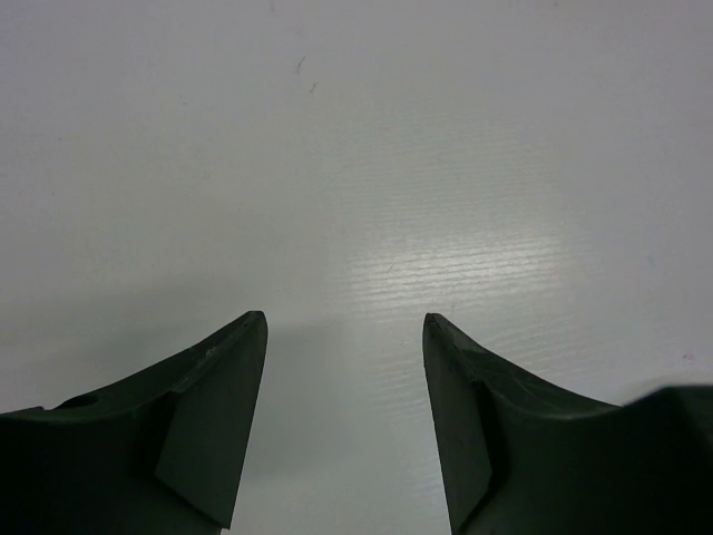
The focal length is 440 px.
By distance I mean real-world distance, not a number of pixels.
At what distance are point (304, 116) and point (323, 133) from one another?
15 millimetres

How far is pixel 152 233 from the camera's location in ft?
0.794

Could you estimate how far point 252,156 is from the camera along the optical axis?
0.254 m

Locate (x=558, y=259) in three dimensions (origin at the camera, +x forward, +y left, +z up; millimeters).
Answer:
(273, -127, 7)

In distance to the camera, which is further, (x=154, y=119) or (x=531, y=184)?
(x=531, y=184)

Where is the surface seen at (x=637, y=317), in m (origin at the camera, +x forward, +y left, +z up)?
(0.277, -0.180, -0.030)

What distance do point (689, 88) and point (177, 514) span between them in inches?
14.94

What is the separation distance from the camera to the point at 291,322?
247mm

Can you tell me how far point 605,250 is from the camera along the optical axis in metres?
0.278

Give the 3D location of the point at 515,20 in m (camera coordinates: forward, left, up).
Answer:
(0.284, -0.104, 0.163)

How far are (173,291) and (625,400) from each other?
27.9 cm

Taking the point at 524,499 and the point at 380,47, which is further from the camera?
the point at 380,47

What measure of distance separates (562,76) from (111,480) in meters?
0.321

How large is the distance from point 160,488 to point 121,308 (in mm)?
184

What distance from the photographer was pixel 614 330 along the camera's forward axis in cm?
27.4

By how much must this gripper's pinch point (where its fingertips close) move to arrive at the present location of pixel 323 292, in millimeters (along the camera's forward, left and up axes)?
(102, 13, 4)

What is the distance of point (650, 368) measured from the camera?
274mm

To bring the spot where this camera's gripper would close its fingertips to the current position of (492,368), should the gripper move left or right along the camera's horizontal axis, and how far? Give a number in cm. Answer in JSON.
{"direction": "right", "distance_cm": 3.5}

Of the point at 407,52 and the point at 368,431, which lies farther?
the point at 407,52

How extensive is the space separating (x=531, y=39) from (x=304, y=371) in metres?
0.256

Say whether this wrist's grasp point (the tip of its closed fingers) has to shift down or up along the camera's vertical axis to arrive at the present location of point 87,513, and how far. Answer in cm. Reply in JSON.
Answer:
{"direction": "down", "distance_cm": 1.9}

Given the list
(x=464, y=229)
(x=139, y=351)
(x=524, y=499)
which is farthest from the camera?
(x=464, y=229)

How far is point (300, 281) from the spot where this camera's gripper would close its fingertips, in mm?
105

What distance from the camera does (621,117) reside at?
28.8 cm

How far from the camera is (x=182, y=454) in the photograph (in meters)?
0.086

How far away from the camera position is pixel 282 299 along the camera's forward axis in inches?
9.76

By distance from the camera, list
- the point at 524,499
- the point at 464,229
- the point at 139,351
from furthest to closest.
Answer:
the point at 464,229, the point at 139,351, the point at 524,499
